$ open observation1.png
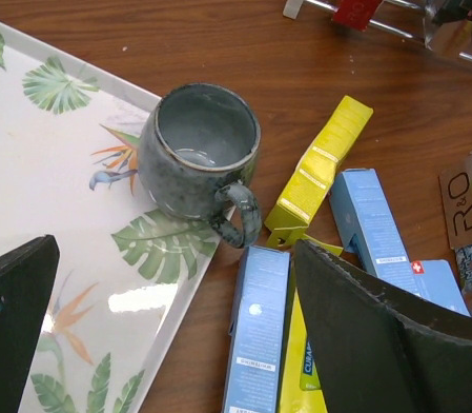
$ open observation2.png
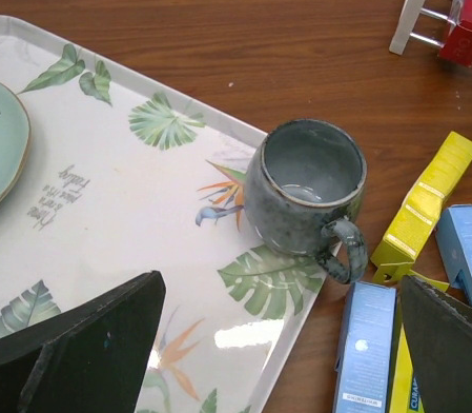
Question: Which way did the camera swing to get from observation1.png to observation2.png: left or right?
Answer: left

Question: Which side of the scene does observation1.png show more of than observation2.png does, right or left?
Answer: right

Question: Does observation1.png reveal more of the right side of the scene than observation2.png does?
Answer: yes

